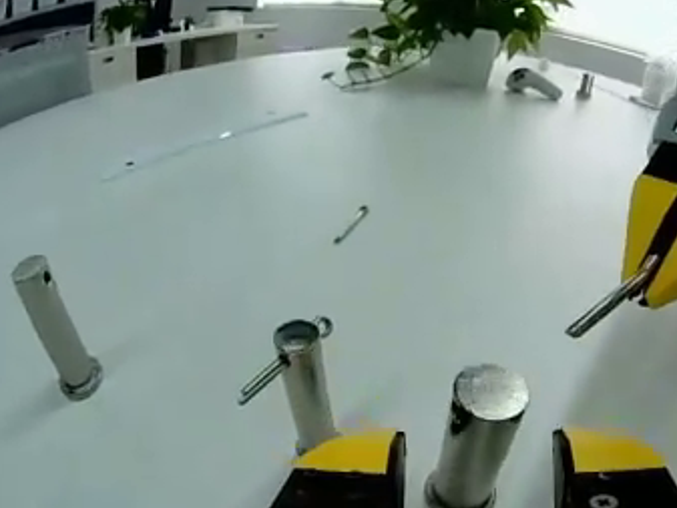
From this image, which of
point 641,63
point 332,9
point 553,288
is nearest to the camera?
point 553,288

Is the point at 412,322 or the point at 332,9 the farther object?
the point at 332,9

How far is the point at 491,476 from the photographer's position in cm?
11.0

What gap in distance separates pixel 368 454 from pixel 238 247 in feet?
0.67

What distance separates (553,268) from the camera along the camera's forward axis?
0.25 meters

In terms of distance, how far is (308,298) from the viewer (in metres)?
0.23

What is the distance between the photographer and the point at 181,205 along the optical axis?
1.086ft

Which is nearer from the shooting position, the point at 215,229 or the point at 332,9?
the point at 215,229

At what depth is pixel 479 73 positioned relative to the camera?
77.6 centimetres

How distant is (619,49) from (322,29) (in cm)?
230.1

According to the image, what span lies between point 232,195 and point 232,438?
0.23 metres

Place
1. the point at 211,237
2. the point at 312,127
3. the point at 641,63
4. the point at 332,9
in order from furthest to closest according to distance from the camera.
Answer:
the point at 332,9
the point at 641,63
the point at 312,127
the point at 211,237

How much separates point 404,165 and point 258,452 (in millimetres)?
312

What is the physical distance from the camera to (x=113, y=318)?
22.0 centimetres

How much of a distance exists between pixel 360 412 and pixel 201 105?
1.927 ft

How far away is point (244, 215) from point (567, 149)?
407mm

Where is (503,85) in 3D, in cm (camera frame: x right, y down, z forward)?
(36.0, -39.4, 87.2)

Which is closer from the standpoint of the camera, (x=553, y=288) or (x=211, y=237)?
(x=553, y=288)

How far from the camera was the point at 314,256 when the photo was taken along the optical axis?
0.27 metres

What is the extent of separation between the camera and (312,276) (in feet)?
0.83

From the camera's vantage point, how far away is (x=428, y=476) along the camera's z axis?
5.47 inches

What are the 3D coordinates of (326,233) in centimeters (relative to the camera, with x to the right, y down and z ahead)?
(-0.8, -1.4, 29.2)

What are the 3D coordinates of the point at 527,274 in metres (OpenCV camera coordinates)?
(0.118, 0.013, 0.249)
